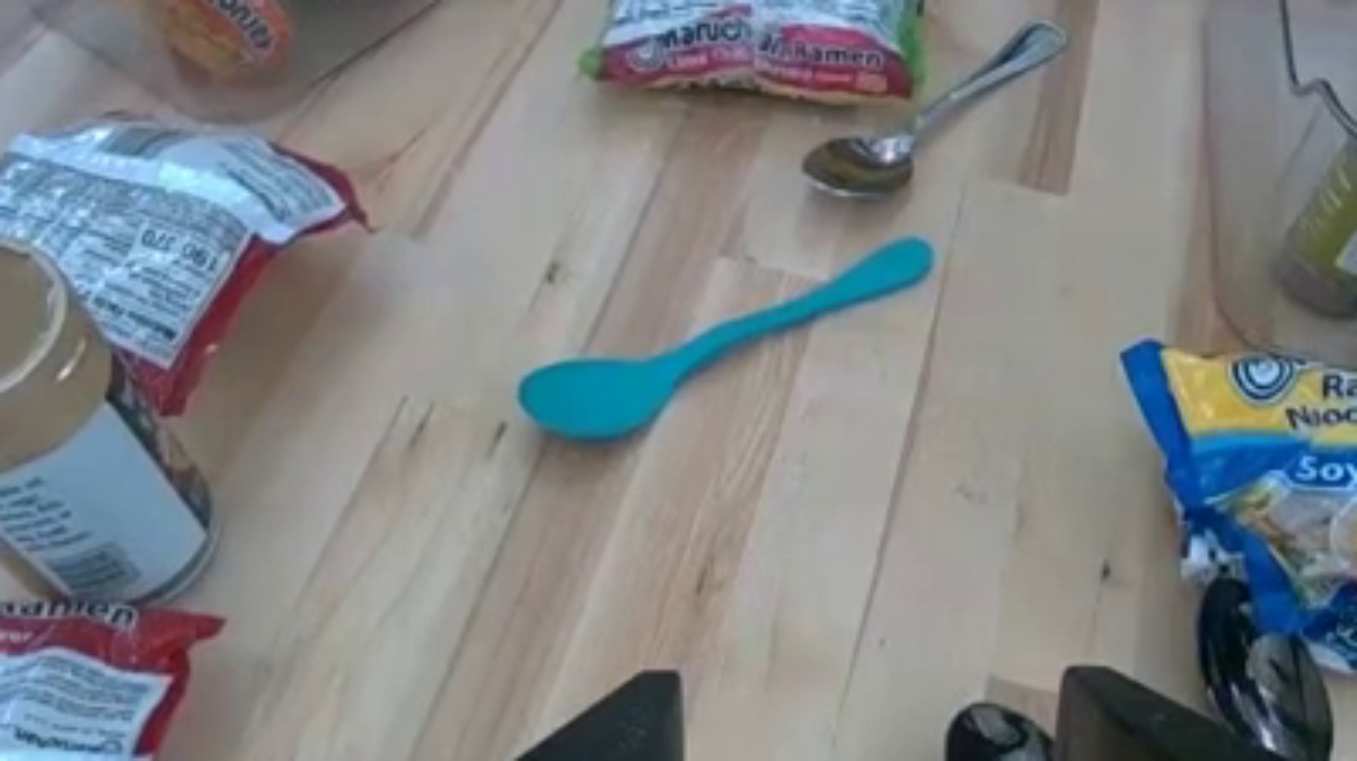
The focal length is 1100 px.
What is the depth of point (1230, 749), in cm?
8.5
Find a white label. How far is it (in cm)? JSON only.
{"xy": [86, 512], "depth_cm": 28.9}
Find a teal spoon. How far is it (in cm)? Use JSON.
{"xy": [590, 397], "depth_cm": 38.3}
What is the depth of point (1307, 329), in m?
0.441
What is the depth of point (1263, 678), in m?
0.335
